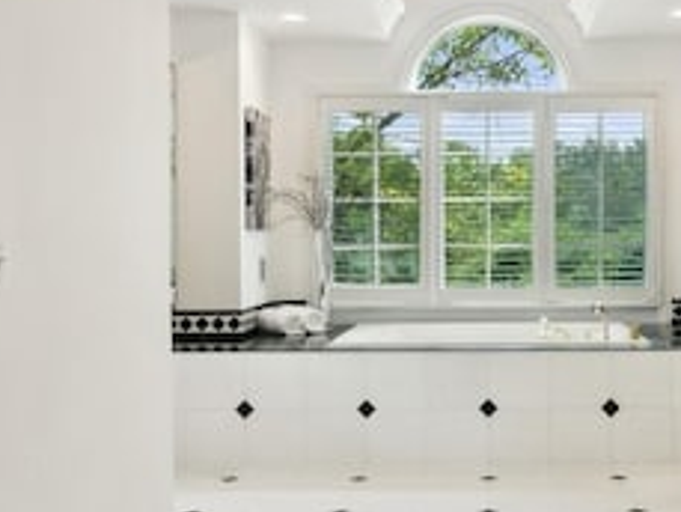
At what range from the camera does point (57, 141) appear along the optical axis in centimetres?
251

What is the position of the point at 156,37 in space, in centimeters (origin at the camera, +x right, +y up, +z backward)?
(-57, 70, -321)

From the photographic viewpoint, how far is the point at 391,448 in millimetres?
5401

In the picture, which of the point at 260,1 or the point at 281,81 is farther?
the point at 281,81

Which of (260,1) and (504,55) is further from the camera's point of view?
(504,55)

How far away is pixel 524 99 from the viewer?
6.87m

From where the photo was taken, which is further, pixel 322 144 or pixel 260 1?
pixel 322 144

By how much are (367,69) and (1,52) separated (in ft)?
16.0

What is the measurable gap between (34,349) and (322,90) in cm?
486

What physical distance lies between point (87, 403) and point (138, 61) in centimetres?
105

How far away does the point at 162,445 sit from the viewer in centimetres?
325

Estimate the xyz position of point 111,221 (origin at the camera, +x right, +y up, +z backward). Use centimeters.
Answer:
(-63, 10, -285)

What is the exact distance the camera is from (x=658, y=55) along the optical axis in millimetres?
6602

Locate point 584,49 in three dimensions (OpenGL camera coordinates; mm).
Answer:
(1730, 1458, -6680)

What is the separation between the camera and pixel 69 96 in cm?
257

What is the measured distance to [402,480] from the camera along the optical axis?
5.07 metres

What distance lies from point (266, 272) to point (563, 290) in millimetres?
2102

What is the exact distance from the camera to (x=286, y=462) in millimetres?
5471

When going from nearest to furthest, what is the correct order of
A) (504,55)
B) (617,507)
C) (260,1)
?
(617,507)
(260,1)
(504,55)

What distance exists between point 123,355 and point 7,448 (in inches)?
27.6

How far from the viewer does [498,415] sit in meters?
5.32

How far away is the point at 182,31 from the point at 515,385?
2939mm

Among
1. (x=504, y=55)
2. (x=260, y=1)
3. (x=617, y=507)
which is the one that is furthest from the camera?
(x=504, y=55)
